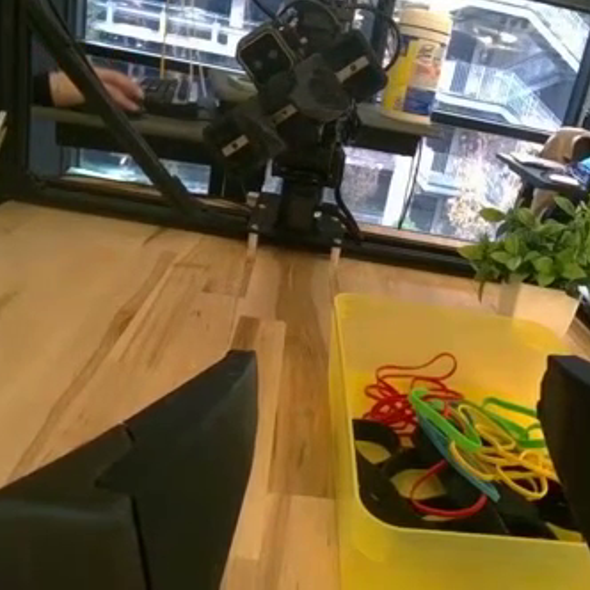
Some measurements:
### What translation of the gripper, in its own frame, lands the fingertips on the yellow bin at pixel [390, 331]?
Right by 2.2 cm, down by 15.8 cm and forward by 33.5 cm.

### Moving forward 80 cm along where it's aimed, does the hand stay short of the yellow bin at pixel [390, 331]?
Nope.

